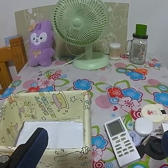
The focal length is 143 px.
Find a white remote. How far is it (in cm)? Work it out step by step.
Location: (121, 141)
Edge pixels: (111, 146), (131, 137)
Span in the image = sqrt((131 - 111)^2 + (146 - 137)^2) = 22 px
Actual span ≈ 4.5 cm
Distance = focal length * actual span / span in the image = 143 * 4.5 / 22 = 29.2 cm
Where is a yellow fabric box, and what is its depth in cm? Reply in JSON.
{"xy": [47, 112], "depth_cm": 32.8}
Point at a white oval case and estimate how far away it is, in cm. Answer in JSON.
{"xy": [144, 127], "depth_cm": 32.6}
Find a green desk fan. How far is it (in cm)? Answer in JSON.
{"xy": [81, 28], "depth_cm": 46.8}
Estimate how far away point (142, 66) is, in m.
0.642
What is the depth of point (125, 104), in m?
0.423
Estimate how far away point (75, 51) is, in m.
0.729
